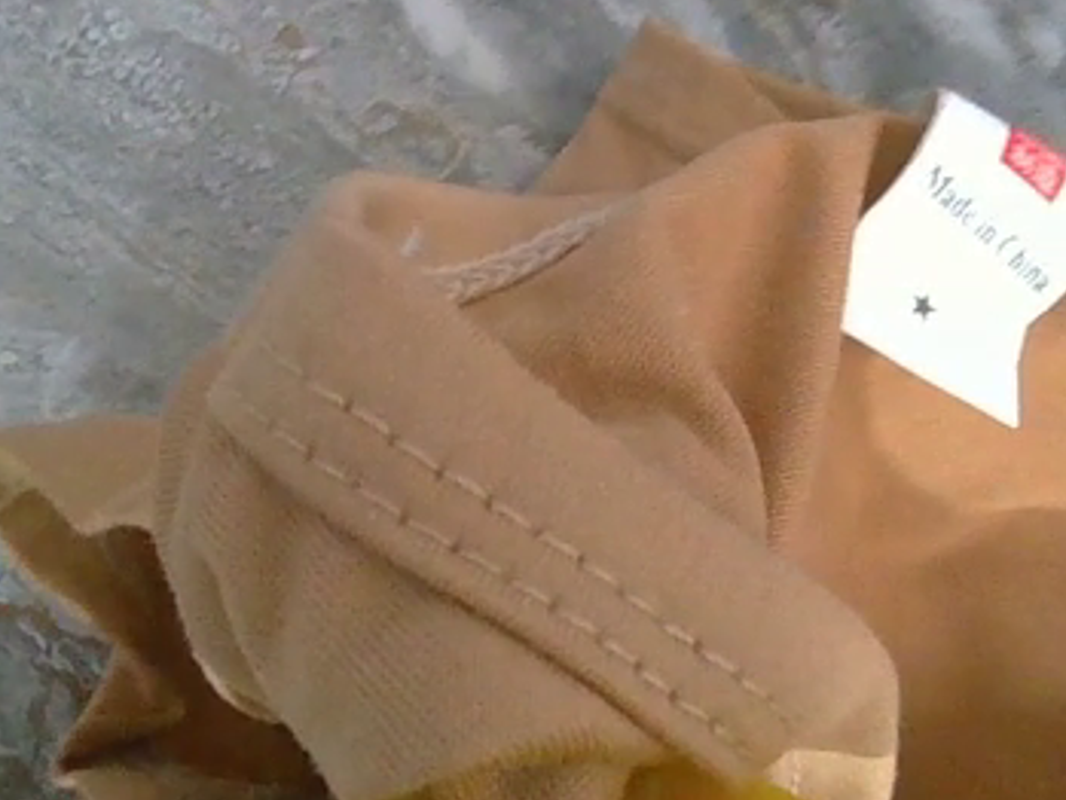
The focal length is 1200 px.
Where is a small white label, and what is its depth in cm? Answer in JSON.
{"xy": [991, 224], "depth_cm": 12.5}
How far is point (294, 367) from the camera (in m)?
0.08
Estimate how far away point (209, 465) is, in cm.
8.0
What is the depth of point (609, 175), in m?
0.25
